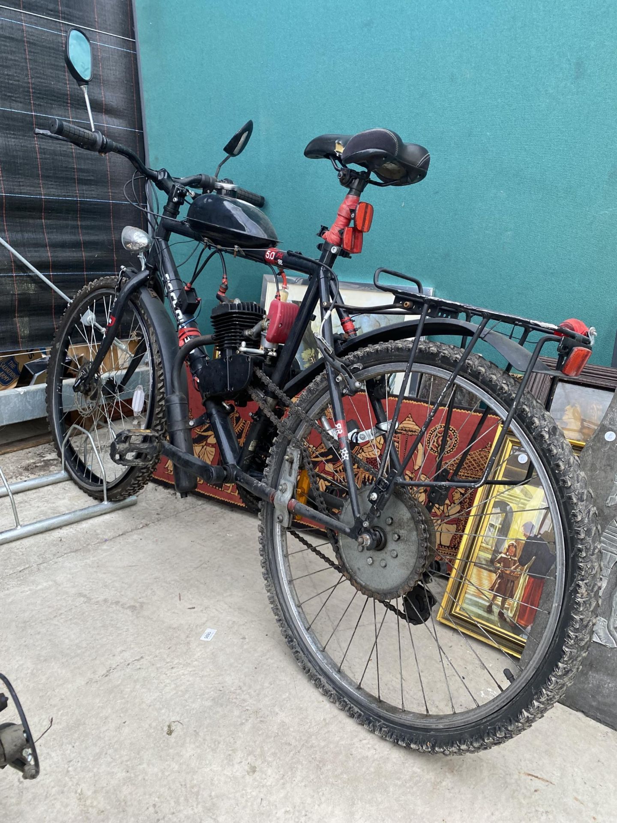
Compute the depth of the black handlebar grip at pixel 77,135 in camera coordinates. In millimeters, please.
1398 mm.

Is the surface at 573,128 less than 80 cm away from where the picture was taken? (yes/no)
No.

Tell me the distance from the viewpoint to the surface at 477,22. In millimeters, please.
1465 mm.

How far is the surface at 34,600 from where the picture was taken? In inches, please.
53.2 in.

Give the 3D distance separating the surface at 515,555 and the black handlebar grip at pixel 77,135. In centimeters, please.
112.4 cm.

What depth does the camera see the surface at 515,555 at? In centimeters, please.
130.4 cm.

